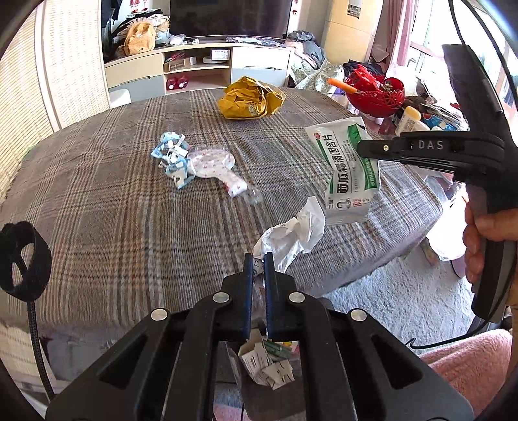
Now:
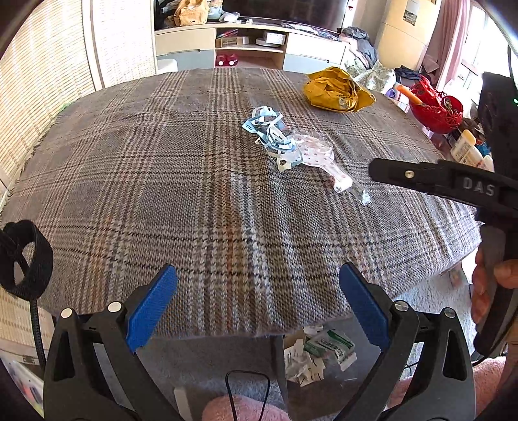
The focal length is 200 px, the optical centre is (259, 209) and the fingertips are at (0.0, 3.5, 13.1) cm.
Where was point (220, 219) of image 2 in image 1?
[129, 234]
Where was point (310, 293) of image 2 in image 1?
[195, 290]
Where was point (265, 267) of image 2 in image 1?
[159, 269]
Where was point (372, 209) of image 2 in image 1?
[269, 207]
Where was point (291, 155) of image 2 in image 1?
[183, 172]
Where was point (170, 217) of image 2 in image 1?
[97, 237]
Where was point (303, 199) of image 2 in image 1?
[196, 209]
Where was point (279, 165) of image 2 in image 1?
[175, 183]
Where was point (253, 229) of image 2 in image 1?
[150, 239]
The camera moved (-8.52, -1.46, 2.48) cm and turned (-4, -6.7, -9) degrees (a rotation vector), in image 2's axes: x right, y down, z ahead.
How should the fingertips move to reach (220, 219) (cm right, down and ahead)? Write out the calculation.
Match in image 1: (129, 234)
Lens distortion: too large to triangulate
Depth ≈ 17.0 cm
Right of the camera = (x - centre x) * depth / focal length = (220 - 259) * 17.0 / 200 = -3.3 cm
Down from the camera = (y - centre y) * depth / focal length = (219 - 209) * 17.0 / 200 = 0.8 cm
From the fingertips = (right, down, depth) - fingertips = (-3.3, 0.8, 17.0) - (0.0, 3.5, 13.1) = (-3.3, -2.7, 3.9) cm
Between the fingers? no
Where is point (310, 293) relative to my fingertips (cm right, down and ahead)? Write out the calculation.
Match in image 1: (195, 290)
Lens distortion: too large to triangulate
Depth ≈ 14.3 cm
Right of the camera ≈ 4.0 cm
Down from the camera ≈ 6.6 cm
From the fingertips = (right, down, depth) - fingertips = (4.0, 6.6, 14.3) - (0.0, 3.5, 13.1) = (4.0, 3.1, 1.2) cm
Between the fingers? no
